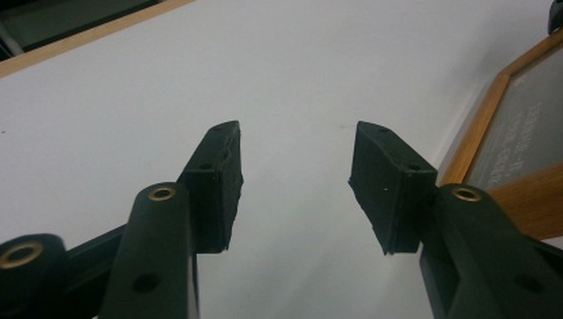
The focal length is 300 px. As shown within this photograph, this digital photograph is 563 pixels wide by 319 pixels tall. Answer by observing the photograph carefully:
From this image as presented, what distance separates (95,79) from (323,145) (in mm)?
231

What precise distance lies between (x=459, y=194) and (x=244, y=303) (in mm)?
104

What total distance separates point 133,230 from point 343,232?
11.9cm

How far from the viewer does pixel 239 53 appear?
11.92 inches

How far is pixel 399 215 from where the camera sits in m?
0.08

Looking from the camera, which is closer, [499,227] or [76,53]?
[499,227]

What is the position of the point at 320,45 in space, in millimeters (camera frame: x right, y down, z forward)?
(41, -119, 308)

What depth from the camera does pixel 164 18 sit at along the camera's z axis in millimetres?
380

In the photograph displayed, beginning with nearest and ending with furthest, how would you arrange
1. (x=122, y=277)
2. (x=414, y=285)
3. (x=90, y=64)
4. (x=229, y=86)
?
(x=122, y=277), (x=414, y=285), (x=229, y=86), (x=90, y=64)

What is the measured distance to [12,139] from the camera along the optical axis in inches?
8.80

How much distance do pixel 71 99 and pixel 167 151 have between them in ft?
0.41

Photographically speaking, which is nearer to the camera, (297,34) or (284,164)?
(284,164)

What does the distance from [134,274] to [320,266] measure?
110 mm

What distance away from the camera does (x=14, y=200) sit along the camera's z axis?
182mm

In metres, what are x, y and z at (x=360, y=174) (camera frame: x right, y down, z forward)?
(0.028, 0.005, 0.104)

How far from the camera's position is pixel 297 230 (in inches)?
6.36

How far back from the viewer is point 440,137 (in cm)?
20.7

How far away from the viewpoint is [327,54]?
29.2 centimetres

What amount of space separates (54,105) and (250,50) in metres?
0.18

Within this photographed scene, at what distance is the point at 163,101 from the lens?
250 mm

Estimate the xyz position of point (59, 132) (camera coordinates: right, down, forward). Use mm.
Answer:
(-174, -21, 227)

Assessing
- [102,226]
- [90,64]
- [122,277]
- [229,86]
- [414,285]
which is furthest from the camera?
[90,64]

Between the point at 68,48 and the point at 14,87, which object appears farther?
the point at 68,48
